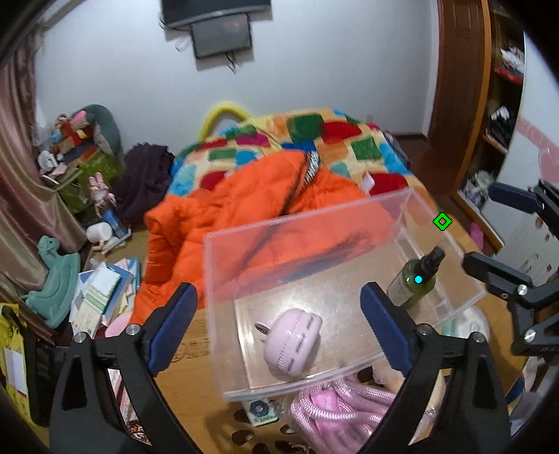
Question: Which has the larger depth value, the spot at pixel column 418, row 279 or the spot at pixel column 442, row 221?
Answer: spot at pixel column 442, row 221

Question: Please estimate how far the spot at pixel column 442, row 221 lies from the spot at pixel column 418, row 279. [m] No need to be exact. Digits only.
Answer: 0.21

